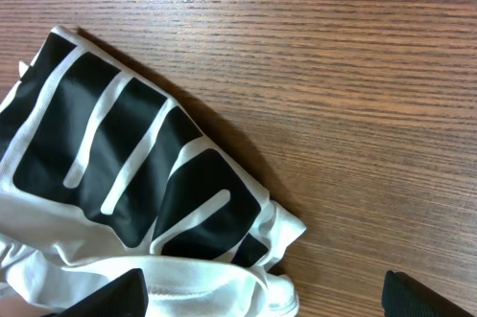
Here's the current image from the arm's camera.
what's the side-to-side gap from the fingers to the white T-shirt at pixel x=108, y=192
Left: 9.2 cm

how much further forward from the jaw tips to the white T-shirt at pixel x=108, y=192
About 8.2 cm

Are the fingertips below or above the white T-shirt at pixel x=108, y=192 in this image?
Below

